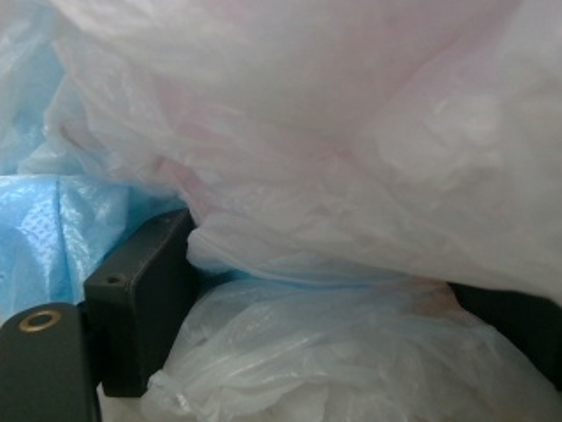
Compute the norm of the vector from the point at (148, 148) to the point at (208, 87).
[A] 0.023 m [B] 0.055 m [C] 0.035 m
A
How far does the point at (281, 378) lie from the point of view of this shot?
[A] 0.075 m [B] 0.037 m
A
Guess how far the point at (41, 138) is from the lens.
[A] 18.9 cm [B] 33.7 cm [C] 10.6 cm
C
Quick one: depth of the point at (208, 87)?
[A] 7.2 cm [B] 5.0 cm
A
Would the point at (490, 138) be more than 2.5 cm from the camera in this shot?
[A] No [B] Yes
B
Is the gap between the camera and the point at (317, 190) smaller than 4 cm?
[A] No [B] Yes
A
